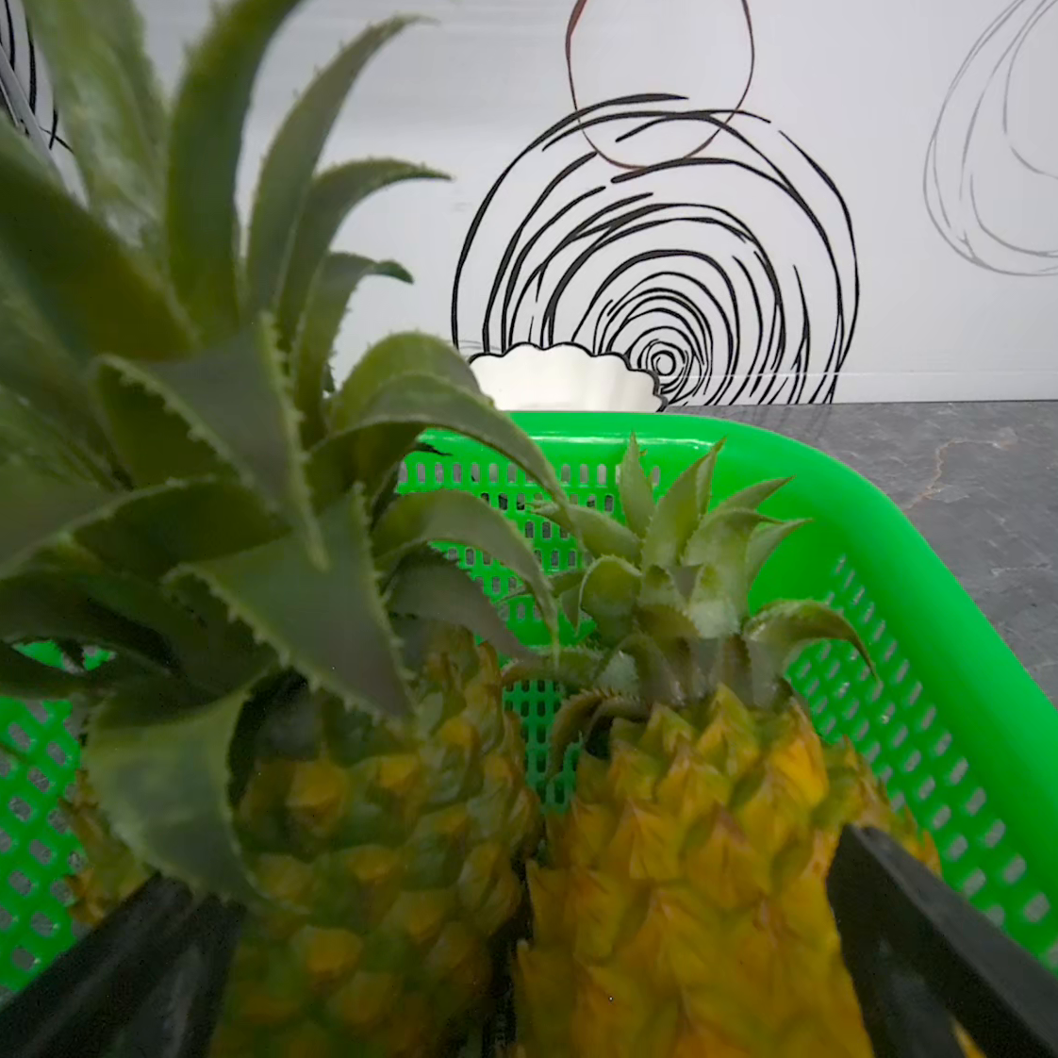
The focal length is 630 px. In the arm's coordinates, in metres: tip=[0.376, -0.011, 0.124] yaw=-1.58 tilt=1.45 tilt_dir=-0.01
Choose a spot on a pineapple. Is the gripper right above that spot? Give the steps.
Pineapple: pixel (682, 953)
Going straight down, the gripper lands at: (531, 981)
Offset right in the image ~ 0.025 m
Offset up in the image ~ -0.003 m
Image right, in the arm's axes = (cos(yaw), sin(yaw)) = (cos(-1.58), sin(-1.58)) = (-0.009, -1.000)
Image up, in the arm's axes = (-sin(yaw), cos(yaw)) = (1.000, -0.009)
Move = offset right * image right + offset up * image up = 0.025 * (-0.009, -1.000) + (-0.003) * (1.000, -0.009) = (-0.003, -0.025) m
Target = tip + move = (0.376, -0.011) + (-0.003, -0.025) = (0.373, -0.036) m
Distance to move = sqrt((-0.003)**2 + (-0.025)**2) = 0.025 m
Lined up (within 0.02 m)? 0.025 >= 0.02, so no
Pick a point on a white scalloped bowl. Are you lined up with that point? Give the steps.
White scalloped bowl: pixel (555, 376)
Going straight down, the gripper lands at: (531, 981)
Offset right in the image ~ 0.017 m
Offset up in the image ~ 0.367 m
Image right, in the arm's axes = (cos(yaw), sin(yaw)) = (cos(-1.58), sin(-1.58)) = (-0.009, -1.000)
Image up, in the arm's axes = (-sin(yaw), cos(yaw)) = (1.000, -0.009)
Move = offset right * image right + offset up * image up = 0.017 * (-0.009, -1.000) + 0.367 * (1.000, -0.009) = (0.367, -0.020) m
Target = tip + move = (0.376, -0.011) + (0.367, -0.020) = (0.743, -0.031) m
Distance to move = sqrt(0.367**2 + (-0.020)**2) = 0.368 m
Lined up (within 0.02 m)? 0.368 >= 0.02, so no
